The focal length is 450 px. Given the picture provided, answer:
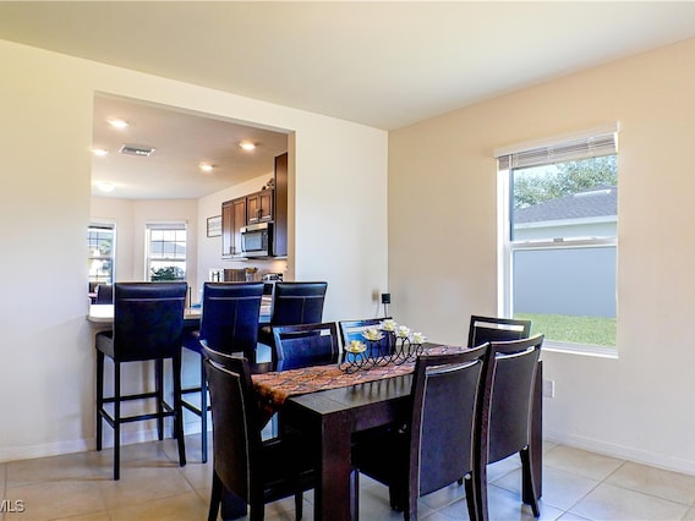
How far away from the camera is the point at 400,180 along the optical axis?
14.5ft

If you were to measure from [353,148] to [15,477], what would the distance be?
3.47 m

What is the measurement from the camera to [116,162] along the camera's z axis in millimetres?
5453

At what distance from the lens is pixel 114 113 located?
3.78 m

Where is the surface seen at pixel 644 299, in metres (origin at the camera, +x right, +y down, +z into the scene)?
(1.85, 0.24, 2.90)

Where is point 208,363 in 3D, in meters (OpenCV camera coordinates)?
(-0.55, 0.41, 1.78)

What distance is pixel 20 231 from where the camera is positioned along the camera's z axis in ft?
8.90

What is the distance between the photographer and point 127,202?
26.7ft

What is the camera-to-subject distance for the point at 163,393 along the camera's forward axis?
3.12 m

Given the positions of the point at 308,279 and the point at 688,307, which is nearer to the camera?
the point at 688,307

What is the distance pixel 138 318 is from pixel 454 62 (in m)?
2.56

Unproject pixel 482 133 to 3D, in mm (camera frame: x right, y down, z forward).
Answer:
(1101, -1035, 3753)

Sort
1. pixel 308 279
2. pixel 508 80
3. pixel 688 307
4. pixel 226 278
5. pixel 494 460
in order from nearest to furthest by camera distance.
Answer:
pixel 494 460 < pixel 688 307 < pixel 508 80 < pixel 308 279 < pixel 226 278

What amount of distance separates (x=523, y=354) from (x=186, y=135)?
3.71 metres

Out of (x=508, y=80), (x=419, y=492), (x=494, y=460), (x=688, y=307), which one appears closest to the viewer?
(x=419, y=492)

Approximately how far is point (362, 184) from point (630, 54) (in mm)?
2244

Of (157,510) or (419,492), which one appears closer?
(419,492)

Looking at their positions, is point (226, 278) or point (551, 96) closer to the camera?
point (551, 96)

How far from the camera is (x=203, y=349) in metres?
1.78

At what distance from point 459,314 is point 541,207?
1.08 meters

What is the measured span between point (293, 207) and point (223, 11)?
69.8 inches

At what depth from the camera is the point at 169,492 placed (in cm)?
235

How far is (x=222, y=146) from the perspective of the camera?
4.79m
